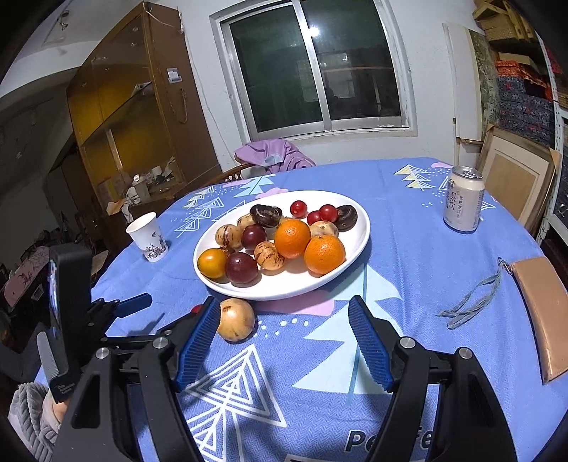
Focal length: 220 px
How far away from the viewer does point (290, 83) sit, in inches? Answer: 47.3 inches
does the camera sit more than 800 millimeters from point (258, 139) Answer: yep
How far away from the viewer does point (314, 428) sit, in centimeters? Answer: 12.4 centimeters
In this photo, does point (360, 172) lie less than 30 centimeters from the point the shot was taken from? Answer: nope
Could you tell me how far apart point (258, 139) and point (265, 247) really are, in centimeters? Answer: 146.4 centimeters
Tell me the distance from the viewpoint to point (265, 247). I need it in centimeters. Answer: 26.1 centimeters
